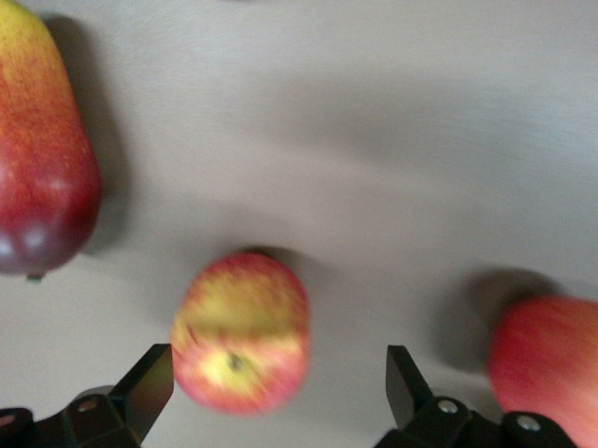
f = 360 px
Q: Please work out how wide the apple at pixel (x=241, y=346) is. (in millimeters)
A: 63 millimeters.
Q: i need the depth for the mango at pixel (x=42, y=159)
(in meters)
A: 0.147 meters.
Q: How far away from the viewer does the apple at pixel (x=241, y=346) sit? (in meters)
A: 0.157 meters.
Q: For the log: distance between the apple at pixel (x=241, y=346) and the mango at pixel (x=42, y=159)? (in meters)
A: 0.114 meters.
